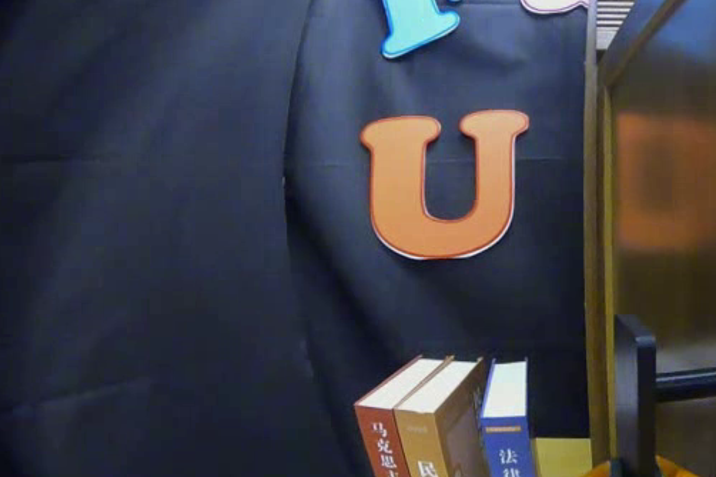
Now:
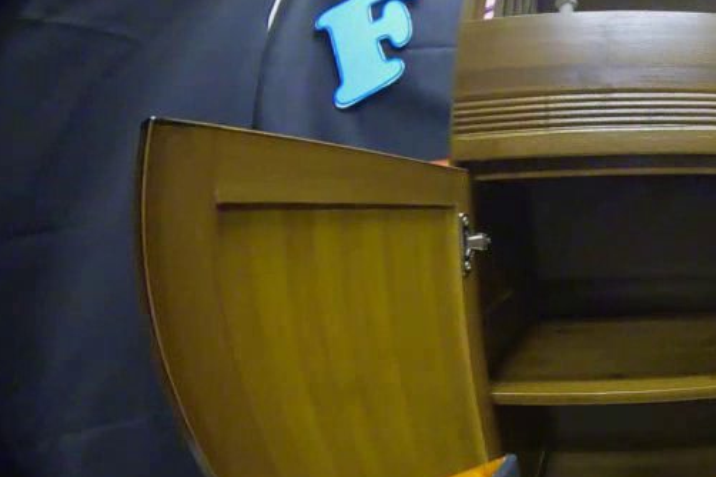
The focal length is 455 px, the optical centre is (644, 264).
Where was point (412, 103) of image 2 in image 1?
[466, 55]
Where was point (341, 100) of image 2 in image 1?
[390, 50]
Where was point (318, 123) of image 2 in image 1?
[364, 71]
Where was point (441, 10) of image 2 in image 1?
out of view
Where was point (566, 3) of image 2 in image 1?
out of view
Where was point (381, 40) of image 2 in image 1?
out of view
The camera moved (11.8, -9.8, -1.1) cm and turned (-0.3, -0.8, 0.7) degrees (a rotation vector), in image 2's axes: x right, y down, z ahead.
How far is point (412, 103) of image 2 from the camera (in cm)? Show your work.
In image 1: (466, 55)
Lens distortion: too large to triangulate
Depth ~ 76.0 cm
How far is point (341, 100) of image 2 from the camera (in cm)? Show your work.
In image 1: (390, 50)
Lens distortion: too large to triangulate
Depth ~ 72.5 cm
